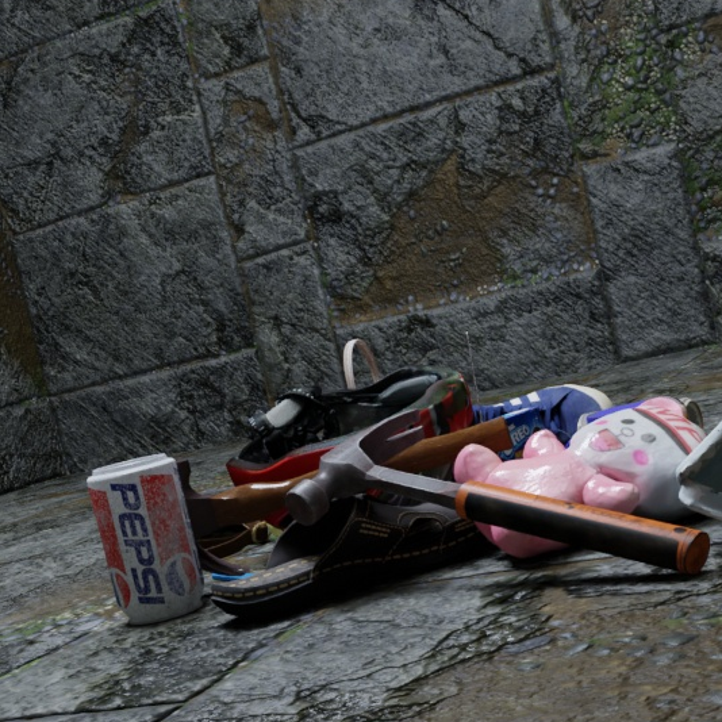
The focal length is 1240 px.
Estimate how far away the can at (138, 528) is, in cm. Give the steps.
Opposite edges: (126, 460), (164, 621)
Real size parallel to the image plane: about 14.4 cm
Size in the image = sqrt((164 - 126)^2 + (621 - 460)^2) = 165 px
Depth = focal length * real size / size in the image = 1240 * 14.4 / 165 = 108.2 cm
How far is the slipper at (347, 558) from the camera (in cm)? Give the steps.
Opposite edges: (212, 602), (470, 521)
Real size parallel to the image plane: about 22.1 cm
Size in the image = sqrt((470 - 212)^2 + (602 - 521)^2) = 270 px
Depth = focal length * real size / size in the image = 1240 * 22.1 / 270 = 101.5 cm
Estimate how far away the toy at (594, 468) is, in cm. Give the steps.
Opposite edges: (457, 481), (701, 415)
Real size parallel to the image plane: about 20.2 cm
Size in the image = sqrt((701 - 457)^2 + (481 - 415)^2) = 253 px
Depth = focal length * real size / size in the image = 1240 * 20.2 / 253 = 99.0 cm
